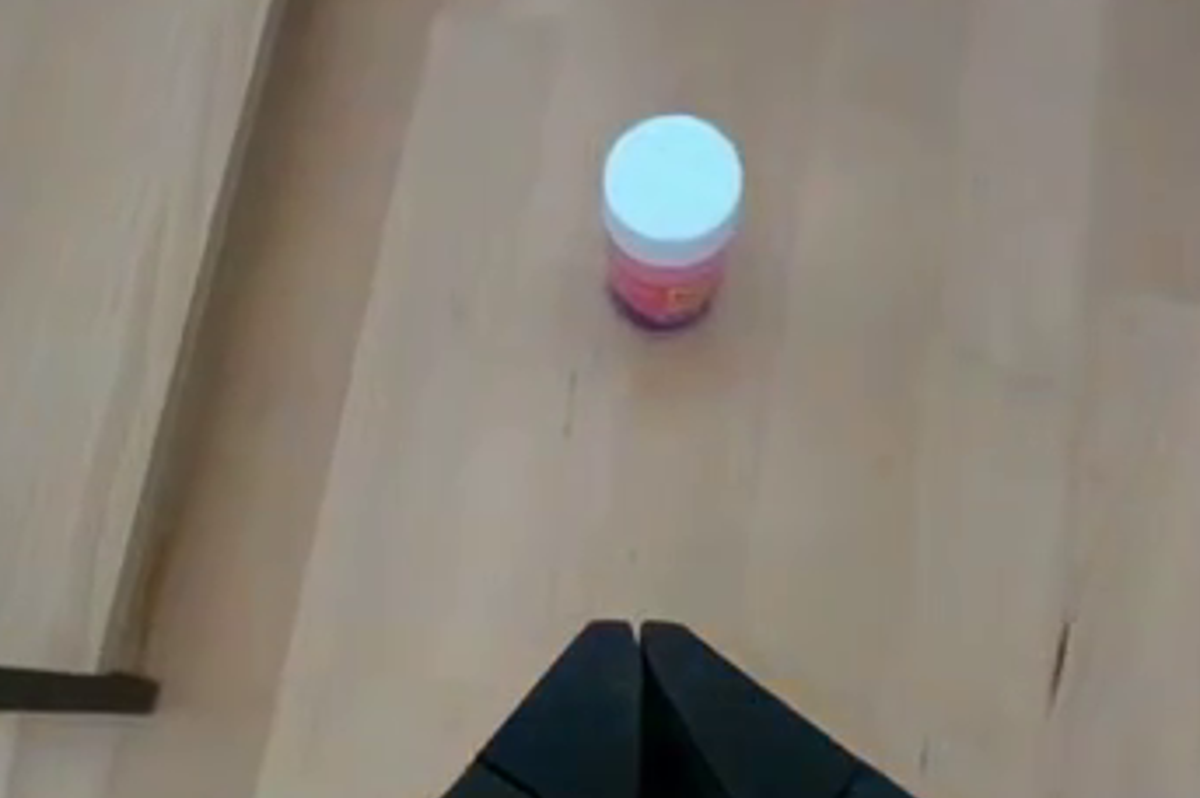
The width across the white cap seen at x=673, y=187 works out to 4 centimeters.
